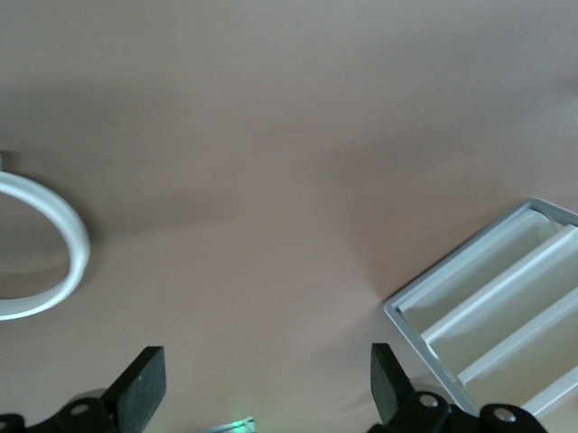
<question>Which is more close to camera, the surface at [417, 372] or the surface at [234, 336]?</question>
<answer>the surface at [234, 336]</answer>
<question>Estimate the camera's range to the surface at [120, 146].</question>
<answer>about 346 millimeters</answer>
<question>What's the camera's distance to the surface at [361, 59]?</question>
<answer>about 369 millimeters</answer>
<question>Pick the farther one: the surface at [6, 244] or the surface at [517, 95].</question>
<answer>the surface at [517, 95]</answer>
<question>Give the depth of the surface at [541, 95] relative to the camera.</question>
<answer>about 450 millimeters</answer>
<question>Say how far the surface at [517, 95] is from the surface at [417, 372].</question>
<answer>about 506 millimeters</answer>
